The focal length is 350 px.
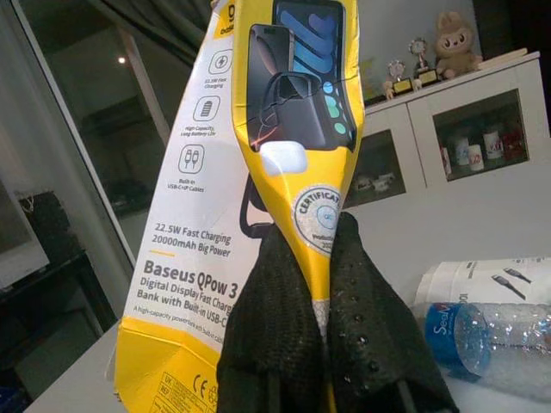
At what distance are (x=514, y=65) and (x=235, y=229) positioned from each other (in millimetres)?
1188

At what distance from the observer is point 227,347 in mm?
64

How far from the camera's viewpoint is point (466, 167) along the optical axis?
44.26 inches

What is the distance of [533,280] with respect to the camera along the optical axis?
293 mm

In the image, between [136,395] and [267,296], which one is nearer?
[267,296]

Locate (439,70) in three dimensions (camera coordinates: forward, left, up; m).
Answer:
(1.277, -0.588, 0.499)

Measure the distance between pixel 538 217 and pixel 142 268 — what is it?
512 mm

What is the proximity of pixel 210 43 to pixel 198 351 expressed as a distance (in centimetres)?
13.2

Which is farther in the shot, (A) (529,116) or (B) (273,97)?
(A) (529,116)

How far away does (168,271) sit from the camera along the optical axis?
5.65 inches

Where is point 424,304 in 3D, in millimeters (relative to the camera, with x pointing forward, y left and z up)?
(320, -133, -90)

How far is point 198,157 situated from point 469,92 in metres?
1.114

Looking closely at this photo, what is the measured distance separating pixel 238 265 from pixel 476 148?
1.189 metres

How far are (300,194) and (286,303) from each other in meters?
0.025

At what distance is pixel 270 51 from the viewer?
10.1 cm

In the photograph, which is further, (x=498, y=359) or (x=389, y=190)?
(x=389, y=190)

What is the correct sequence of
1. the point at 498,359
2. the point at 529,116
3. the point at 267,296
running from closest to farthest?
the point at 267,296 → the point at 498,359 → the point at 529,116

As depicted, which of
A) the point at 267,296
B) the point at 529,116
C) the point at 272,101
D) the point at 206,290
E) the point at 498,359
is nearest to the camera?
the point at 267,296

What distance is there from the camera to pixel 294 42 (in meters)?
0.101

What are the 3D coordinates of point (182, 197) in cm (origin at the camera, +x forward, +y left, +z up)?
(14.9, 4.1, 0.4)

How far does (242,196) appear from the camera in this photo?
13.3 centimetres

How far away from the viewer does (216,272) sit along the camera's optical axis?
133 mm

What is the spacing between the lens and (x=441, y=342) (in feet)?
0.842
